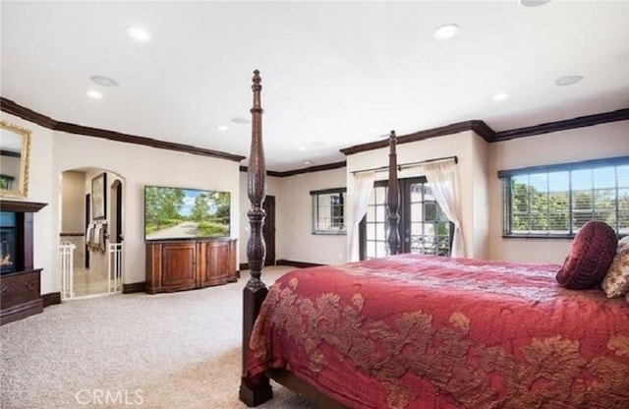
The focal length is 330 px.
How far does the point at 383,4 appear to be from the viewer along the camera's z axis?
7.25ft

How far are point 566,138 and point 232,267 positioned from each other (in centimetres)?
596

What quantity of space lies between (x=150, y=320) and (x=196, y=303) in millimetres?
884

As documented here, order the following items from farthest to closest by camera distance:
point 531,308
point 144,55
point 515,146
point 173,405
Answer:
1. point 515,146
2. point 144,55
3. point 173,405
4. point 531,308

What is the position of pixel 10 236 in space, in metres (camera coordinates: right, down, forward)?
(-3.84, 0.40, 4.18)

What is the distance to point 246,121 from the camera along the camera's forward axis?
4.76m

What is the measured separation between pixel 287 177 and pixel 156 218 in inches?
159

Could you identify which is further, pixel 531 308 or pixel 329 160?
pixel 329 160

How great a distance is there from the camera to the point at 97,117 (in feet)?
15.1

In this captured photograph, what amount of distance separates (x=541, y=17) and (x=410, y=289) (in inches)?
86.0

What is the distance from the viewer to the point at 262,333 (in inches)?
86.4

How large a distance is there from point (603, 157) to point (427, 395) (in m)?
4.73

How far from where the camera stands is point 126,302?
16.1 ft

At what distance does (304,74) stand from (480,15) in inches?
61.2

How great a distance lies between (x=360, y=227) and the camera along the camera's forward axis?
21.3 feet

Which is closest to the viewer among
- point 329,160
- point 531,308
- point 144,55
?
point 531,308

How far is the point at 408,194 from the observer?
5727mm

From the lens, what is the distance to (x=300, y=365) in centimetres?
201

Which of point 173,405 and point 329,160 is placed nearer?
point 173,405

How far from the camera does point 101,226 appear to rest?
25.7 ft

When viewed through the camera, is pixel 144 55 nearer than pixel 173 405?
No

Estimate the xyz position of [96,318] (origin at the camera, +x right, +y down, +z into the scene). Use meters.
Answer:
(-2.69, 1.41, 4.11)

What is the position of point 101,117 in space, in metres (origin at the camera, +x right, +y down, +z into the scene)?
(-2.96, -1.21, 4.62)
